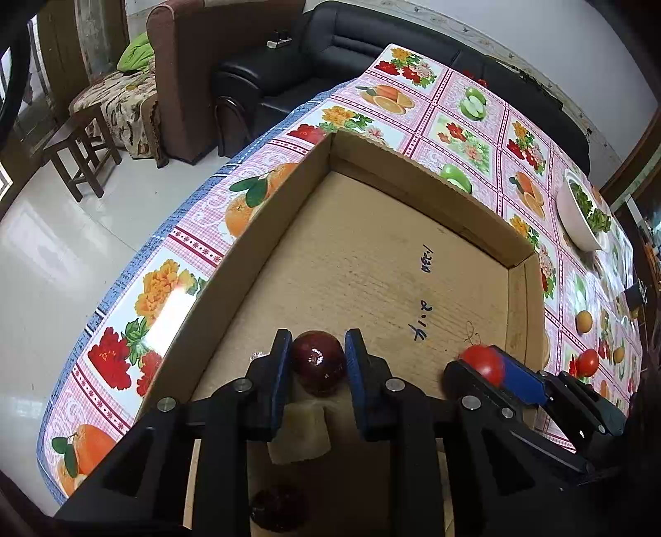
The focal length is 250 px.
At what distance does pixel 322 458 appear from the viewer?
10.8cm

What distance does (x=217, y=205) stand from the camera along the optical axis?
16.8 centimetres

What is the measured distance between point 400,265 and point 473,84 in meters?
0.417

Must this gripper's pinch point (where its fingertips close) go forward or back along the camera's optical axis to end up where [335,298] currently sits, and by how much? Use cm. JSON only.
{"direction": "forward", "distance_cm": 1.9}

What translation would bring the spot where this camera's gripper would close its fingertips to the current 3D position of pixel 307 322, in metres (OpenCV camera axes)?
(-0.006, -0.006, 0.010)

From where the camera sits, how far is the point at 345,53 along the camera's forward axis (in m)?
0.949

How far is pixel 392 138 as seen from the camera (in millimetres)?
241

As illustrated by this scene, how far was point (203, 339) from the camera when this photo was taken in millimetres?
112

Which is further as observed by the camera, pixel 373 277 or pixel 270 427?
pixel 373 277

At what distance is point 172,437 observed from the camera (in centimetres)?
5.2

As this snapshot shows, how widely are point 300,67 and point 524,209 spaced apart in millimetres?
1221

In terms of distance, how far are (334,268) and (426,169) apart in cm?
10.3

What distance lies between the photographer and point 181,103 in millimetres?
842

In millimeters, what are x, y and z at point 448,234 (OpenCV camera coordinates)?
(108, -31, 191)

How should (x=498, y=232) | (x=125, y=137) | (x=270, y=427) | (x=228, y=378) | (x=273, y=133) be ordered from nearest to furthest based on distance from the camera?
(x=270, y=427)
(x=228, y=378)
(x=498, y=232)
(x=273, y=133)
(x=125, y=137)

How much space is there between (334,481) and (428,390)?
77 mm

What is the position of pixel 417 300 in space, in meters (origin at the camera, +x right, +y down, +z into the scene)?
(0.065, 0.019, 0.158)

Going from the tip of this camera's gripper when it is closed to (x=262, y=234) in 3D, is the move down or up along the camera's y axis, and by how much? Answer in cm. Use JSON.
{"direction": "up", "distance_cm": 5.5}

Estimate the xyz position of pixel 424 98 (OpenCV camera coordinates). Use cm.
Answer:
(16.1, -26.1, 29.6)

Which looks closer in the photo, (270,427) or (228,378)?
(270,427)

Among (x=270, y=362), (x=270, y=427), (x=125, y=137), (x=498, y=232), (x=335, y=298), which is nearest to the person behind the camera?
(x=270, y=427)

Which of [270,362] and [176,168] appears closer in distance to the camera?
[270,362]

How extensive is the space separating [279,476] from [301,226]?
154mm

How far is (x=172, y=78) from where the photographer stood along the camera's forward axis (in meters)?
0.709

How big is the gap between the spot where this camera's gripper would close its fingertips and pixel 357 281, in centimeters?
4.6

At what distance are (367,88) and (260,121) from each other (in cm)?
87.0

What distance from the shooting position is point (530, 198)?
25.6 cm
